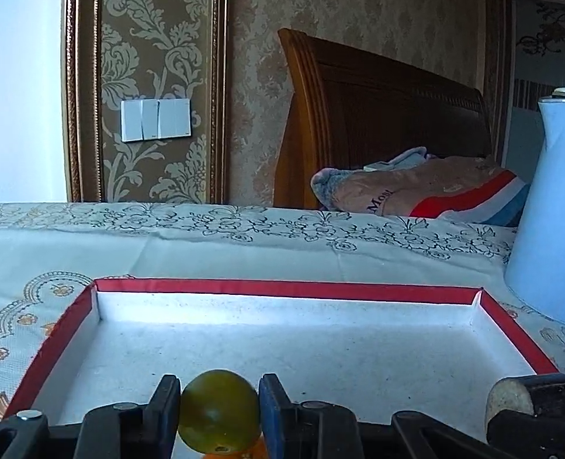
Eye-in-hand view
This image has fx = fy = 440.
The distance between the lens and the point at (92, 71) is 77.7 cm.
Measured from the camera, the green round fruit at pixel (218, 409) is 12.8 cm away.
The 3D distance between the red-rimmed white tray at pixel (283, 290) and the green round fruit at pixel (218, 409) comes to 19.8 cm.
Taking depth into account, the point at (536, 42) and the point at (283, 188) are 302.4 cm apart.
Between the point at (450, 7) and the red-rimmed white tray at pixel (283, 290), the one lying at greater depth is the point at (450, 7).
